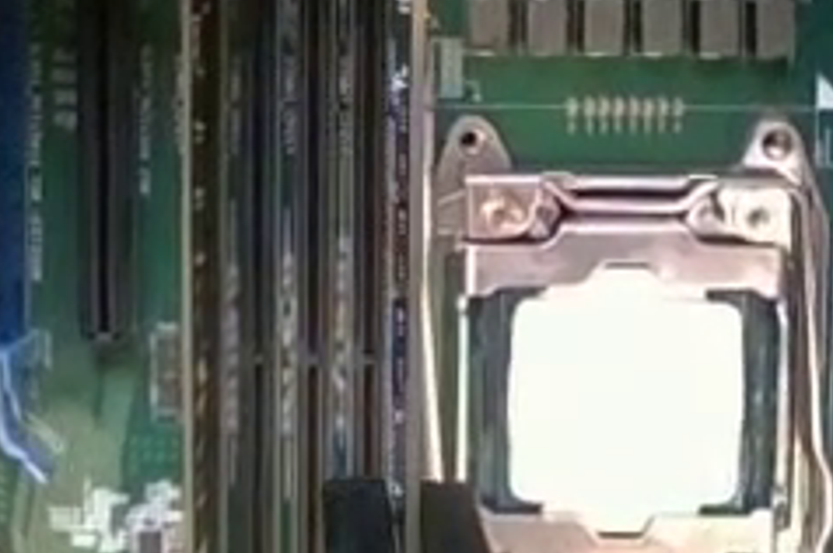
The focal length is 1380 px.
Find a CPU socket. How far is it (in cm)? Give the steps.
Pixel: (628, 407)
Opposite edges: (443, 367), (824, 371)
Apparent size = √((824 - 443)² + (371 - 367)²) = 381 px
True size ≈ 7.0 cm
Distance = focal length · true size / apparent size = 1380 · 7.0 / 381 = 25.4 cm
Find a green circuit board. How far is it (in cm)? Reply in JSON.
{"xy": [36, 477], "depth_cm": 26.2}
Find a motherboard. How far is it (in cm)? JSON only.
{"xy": [29, 103], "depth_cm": 25.8}
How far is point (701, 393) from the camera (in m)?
0.250
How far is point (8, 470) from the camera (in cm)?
26.1
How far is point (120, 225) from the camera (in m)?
0.255
